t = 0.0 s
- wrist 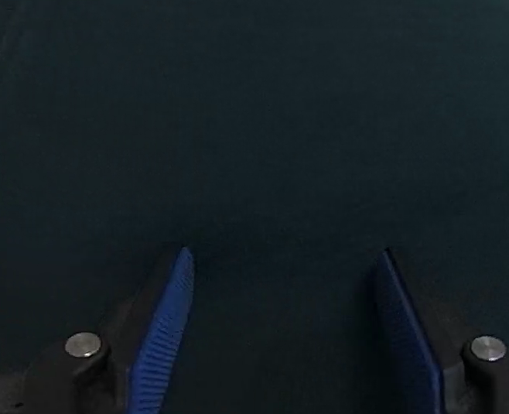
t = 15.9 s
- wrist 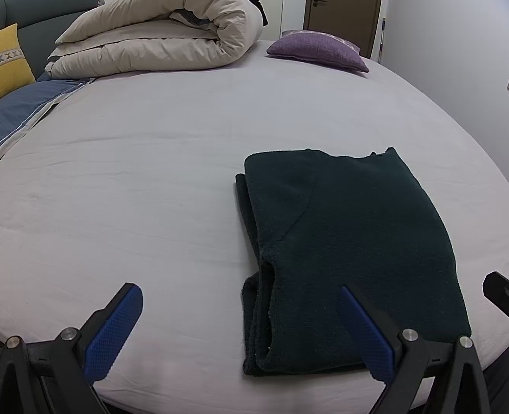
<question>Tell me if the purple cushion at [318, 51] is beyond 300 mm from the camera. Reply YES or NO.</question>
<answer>YES.</answer>
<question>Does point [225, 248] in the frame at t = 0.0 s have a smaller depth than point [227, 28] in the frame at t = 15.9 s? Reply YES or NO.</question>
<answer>YES.</answer>
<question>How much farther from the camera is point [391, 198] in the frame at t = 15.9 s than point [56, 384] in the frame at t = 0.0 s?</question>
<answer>177 mm.</answer>
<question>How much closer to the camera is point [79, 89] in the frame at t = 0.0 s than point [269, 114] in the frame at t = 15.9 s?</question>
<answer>253 mm.</answer>
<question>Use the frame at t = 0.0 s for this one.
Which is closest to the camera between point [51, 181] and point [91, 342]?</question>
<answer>Point [91, 342].</answer>
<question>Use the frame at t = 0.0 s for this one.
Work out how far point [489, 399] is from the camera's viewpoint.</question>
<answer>Around 68 mm.</answer>
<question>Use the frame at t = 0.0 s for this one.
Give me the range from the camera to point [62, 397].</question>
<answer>Around 76 mm.</answer>
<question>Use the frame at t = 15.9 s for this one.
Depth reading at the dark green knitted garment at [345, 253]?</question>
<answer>Around 205 mm.</answer>
